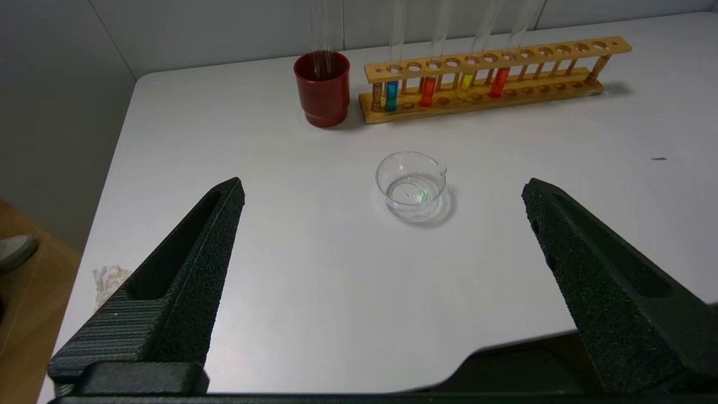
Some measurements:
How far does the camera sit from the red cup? 54.9 centimetres
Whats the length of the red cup 11.1 centimetres
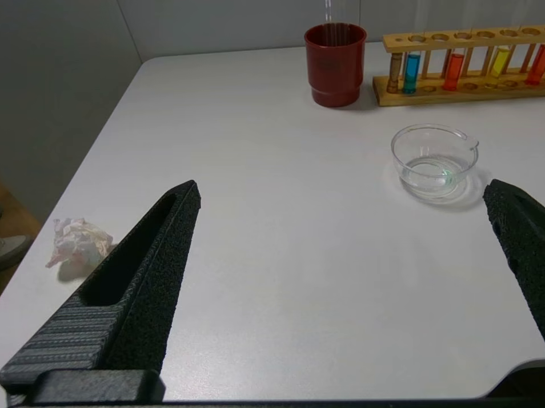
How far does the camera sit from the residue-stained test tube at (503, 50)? 47.8 centimetres
